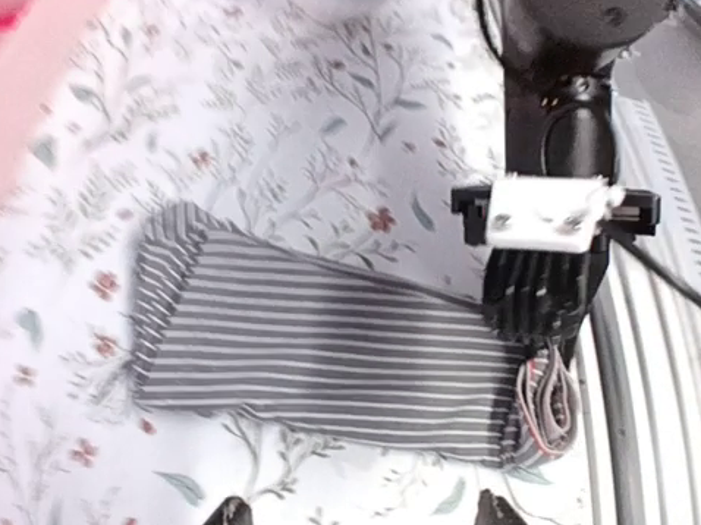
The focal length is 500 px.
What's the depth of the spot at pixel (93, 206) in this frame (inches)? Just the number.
11.1
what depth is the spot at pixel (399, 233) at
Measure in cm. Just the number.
30.5
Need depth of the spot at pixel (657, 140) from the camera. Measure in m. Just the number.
0.412
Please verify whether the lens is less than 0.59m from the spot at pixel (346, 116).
yes
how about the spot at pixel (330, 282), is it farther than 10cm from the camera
yes
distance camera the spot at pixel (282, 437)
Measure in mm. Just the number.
232
